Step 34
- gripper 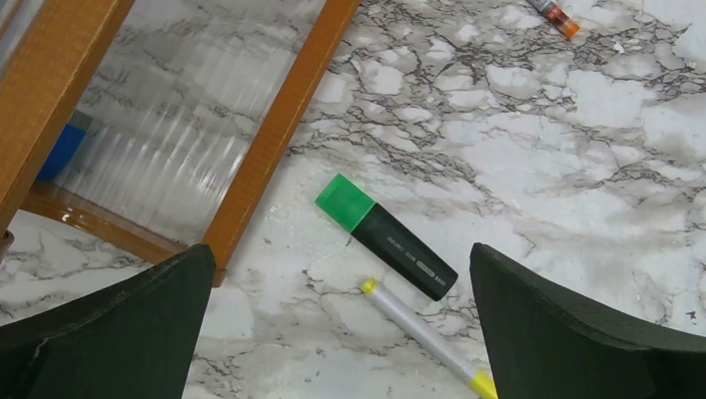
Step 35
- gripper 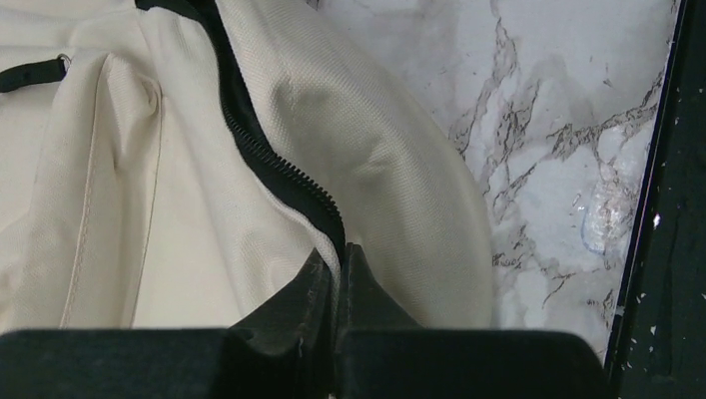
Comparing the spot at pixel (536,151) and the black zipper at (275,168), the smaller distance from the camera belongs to the black zipper at (275,168).
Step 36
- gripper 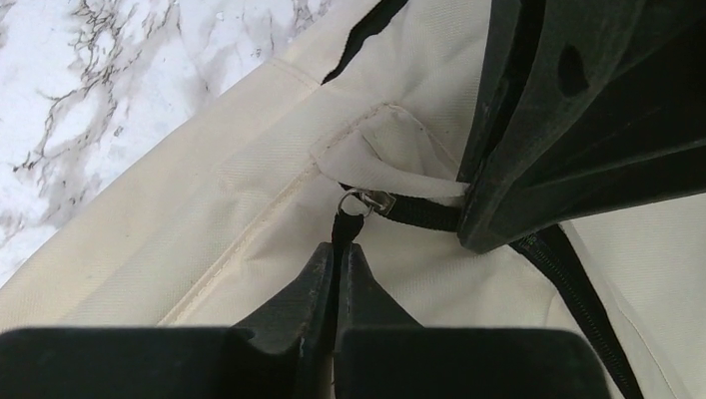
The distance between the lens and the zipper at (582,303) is 177mm.
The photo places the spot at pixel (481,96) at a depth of 110mm.
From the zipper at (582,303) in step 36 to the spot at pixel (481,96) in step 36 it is 115mm.
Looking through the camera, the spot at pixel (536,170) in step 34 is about 299mm away.
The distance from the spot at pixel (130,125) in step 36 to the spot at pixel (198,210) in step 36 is 149mm.
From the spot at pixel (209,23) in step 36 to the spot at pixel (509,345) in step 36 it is 325mm.
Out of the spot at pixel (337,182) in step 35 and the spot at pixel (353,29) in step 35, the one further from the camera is the spot at pixel (353,29) in step 35.
